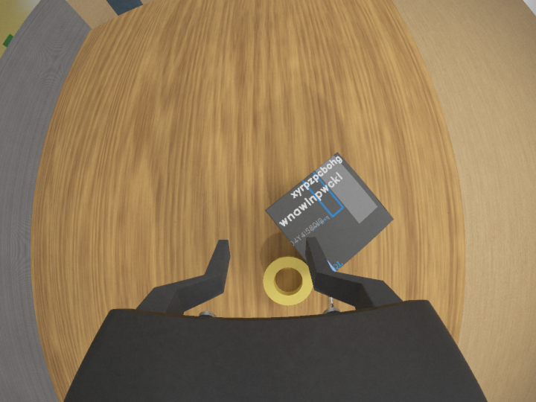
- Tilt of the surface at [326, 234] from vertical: 90 deg
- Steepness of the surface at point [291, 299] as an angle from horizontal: 2 deg
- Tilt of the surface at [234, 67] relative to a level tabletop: 0 deg
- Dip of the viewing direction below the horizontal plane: 78 deg
